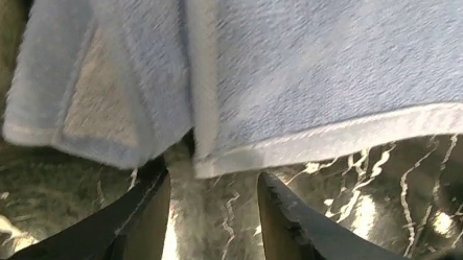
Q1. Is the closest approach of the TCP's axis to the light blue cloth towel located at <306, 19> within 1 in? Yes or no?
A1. No

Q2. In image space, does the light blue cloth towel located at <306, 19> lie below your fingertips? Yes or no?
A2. No

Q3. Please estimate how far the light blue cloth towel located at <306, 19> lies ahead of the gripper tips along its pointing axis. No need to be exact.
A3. Approx. 3 cm

